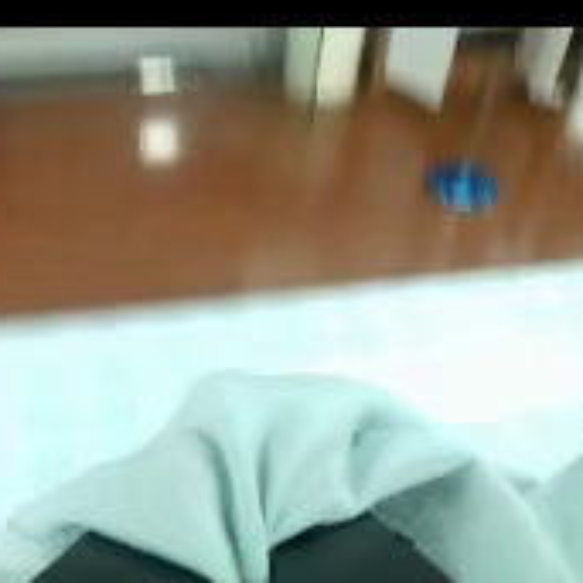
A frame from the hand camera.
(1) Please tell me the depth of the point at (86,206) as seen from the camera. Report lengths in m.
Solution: 1.826 metres.
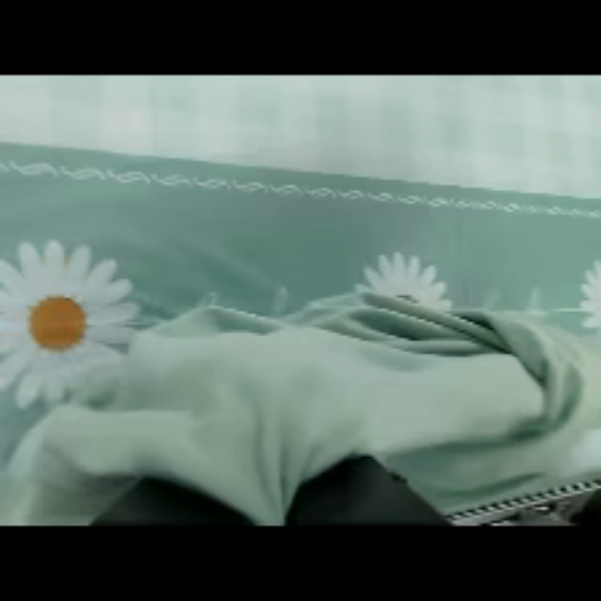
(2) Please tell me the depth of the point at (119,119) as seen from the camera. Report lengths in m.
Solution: 0.503 metres.
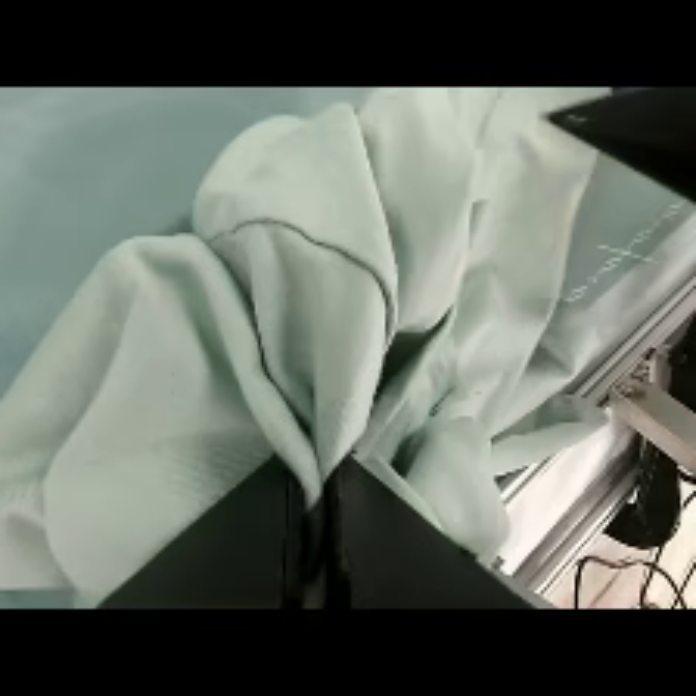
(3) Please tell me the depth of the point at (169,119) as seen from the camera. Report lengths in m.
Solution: 0.221 metres.
